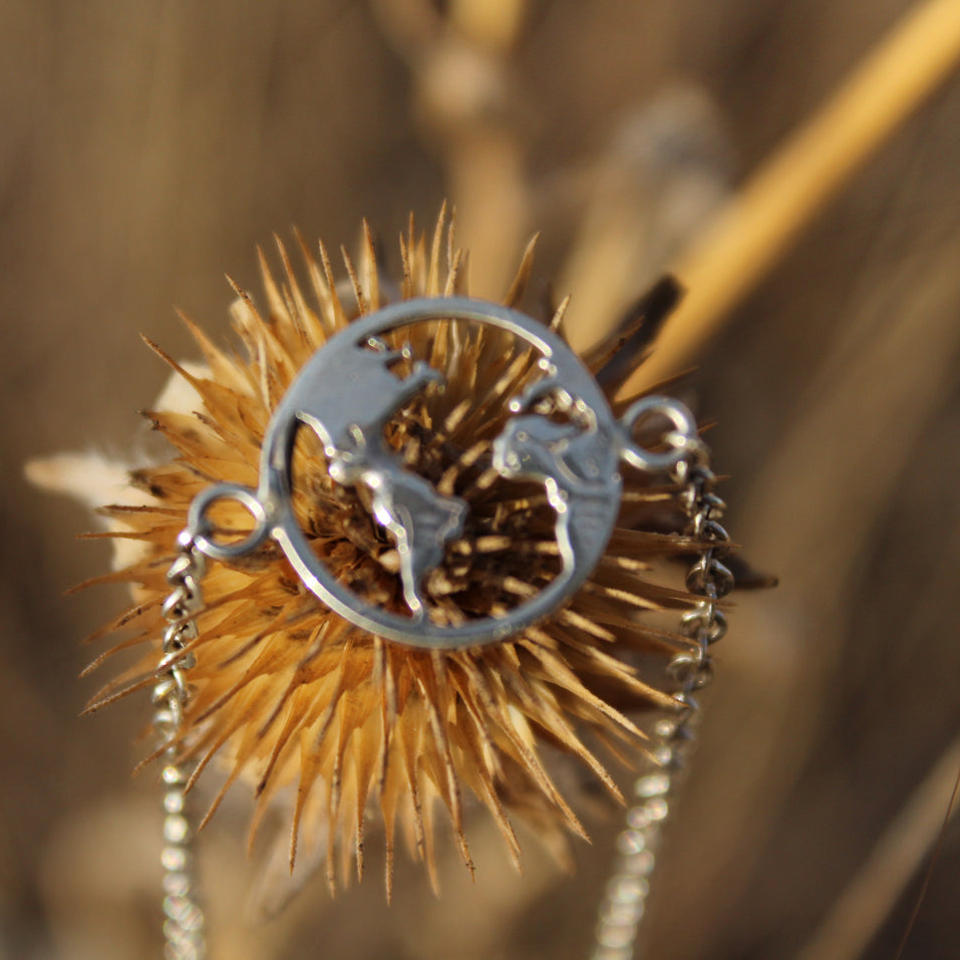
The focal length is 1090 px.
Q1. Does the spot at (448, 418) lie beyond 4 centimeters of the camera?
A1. yes

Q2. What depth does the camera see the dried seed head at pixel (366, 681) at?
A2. 5.6 centimeters, roughly.

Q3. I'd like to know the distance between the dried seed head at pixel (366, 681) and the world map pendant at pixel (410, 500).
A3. I'd say 1.1 centimeters.

